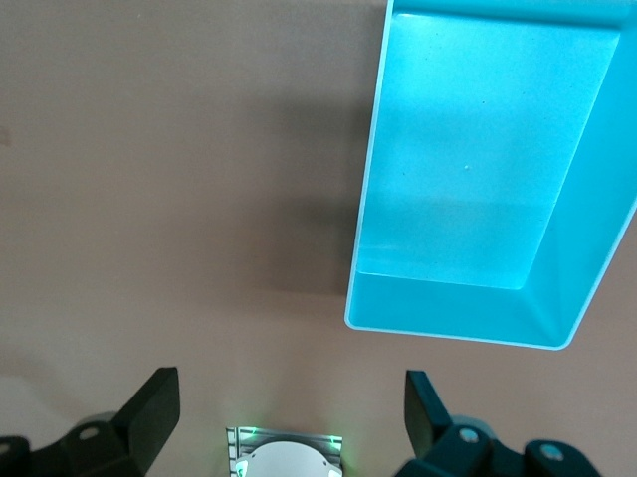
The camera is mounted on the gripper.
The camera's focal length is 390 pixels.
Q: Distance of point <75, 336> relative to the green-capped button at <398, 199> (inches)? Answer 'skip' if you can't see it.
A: skip
